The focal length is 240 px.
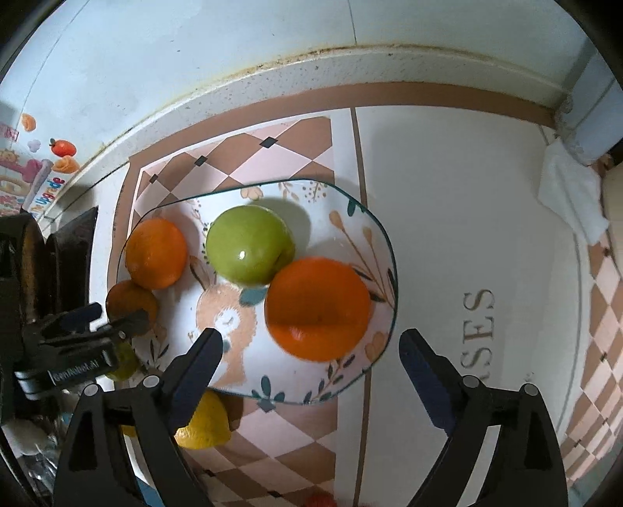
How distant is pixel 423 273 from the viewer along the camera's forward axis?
0.159 m

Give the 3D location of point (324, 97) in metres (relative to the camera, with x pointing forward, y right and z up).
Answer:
(0.195, 0.014, 0.164)

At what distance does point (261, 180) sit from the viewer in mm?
199

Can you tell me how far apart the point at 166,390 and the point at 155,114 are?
0.998 feet

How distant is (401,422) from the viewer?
147mm

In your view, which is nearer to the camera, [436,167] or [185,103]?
[436,167]

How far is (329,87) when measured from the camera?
0.195 meters

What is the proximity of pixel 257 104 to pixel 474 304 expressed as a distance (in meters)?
0.276

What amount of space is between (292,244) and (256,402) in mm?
136

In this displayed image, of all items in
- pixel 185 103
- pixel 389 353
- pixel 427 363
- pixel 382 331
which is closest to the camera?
pixel 427 363

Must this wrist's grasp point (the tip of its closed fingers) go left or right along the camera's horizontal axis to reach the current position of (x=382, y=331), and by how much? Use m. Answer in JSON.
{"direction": "right", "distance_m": 0.043}

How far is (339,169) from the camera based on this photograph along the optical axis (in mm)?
183

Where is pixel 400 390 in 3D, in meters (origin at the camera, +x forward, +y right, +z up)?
(0.152, 0.067, -0.092)

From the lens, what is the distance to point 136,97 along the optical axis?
0.556 feet

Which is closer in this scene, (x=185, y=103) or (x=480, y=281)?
(x=480, y=281)

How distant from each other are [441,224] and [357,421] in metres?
0.163

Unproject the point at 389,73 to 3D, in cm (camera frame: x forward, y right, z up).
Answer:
(16.9, 7.7, 18.6)

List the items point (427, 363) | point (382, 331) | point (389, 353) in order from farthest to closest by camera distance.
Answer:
point (389, 353), point (382, 331), point (427, 363)

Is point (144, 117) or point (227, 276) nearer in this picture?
point (227, 276)

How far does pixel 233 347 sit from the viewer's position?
0.585 ft

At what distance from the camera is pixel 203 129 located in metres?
0.228

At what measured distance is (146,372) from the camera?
0.696ft

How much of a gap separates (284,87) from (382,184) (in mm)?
145

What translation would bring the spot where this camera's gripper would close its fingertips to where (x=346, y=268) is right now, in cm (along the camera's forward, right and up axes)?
(0.0, 1.9, 3.4)

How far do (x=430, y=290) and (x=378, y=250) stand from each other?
0.053 meters

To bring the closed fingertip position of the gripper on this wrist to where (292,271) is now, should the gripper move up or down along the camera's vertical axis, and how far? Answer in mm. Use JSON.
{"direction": "up", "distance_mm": 33}

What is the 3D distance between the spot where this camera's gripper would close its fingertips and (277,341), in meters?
0.021
